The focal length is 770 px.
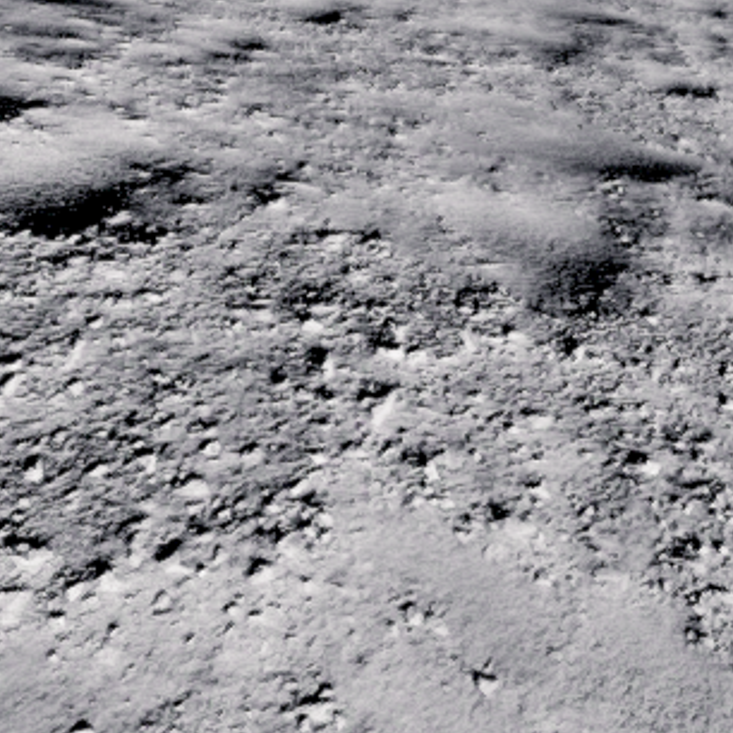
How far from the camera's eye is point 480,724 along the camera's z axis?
5.79 ft

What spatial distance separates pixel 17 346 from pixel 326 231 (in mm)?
1427

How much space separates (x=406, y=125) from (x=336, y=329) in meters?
2.26

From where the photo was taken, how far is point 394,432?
240cm

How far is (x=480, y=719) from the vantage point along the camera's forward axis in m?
1.77

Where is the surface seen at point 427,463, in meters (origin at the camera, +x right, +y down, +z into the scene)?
(0.17, 0.26, 2.34)

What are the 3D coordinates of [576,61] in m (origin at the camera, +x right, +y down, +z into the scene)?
(1.89, -2.77, 6.63)

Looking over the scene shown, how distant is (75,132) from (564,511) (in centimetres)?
267

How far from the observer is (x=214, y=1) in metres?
5.80

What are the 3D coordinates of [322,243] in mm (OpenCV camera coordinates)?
(-190, -534, 3187)

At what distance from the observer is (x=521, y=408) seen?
2666 millimetres

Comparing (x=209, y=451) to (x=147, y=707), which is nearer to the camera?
(x=147, y=707)

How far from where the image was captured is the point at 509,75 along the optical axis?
5982 millimetres

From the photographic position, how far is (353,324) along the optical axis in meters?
2.81

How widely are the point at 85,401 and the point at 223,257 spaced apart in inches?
37.5

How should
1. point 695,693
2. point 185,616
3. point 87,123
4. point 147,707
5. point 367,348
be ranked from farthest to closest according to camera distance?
point 87,123 → point 367,348 → point 695,693 → point 185,616 → point 147,707

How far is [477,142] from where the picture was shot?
4560mm

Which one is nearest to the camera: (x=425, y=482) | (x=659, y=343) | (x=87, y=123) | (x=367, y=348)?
(x=425, y=482)

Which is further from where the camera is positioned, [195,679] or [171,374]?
[171,374]

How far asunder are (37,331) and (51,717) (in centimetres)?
118

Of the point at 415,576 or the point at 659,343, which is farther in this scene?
the point at 659,343

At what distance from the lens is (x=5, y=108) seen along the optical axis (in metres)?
3.40

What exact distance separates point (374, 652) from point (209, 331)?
3.84 ft
